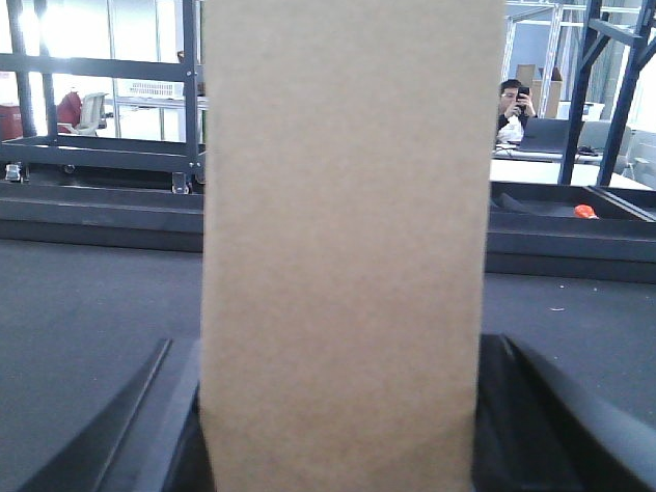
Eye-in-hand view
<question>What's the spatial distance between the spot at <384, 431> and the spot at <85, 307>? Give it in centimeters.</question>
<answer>~78.1 centimetres</answer>
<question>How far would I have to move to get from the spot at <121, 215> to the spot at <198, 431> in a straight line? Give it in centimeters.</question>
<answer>~100.9 centimetres</answer>
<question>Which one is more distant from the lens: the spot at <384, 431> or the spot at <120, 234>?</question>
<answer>The spot at <120, 234></answer>
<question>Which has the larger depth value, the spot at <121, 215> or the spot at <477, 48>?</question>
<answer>The spot at <121, 215></answer>
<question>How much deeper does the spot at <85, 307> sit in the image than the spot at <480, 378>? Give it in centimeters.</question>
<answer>~68.3 centimetres</answer>
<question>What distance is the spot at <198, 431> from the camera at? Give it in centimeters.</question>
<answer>~9.1 centimetres</answer>
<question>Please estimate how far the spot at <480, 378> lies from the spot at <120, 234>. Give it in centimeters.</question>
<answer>~103.6 centimetres</answer>
